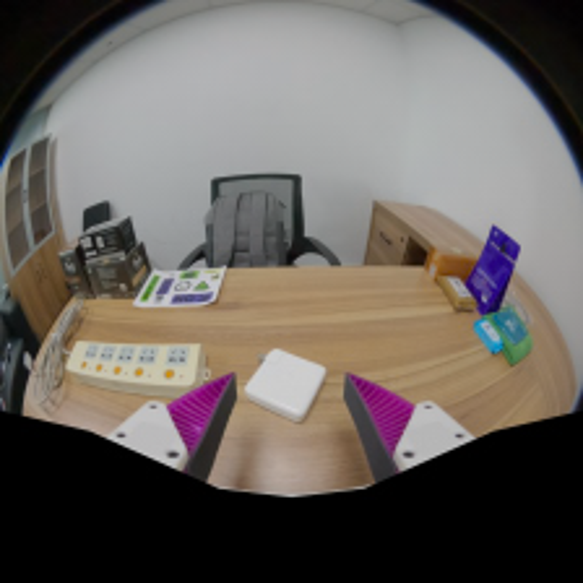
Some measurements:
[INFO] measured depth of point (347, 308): 0.408 m.
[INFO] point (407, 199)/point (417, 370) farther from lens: Point (407, 199).
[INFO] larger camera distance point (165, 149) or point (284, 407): Point (165, 149).
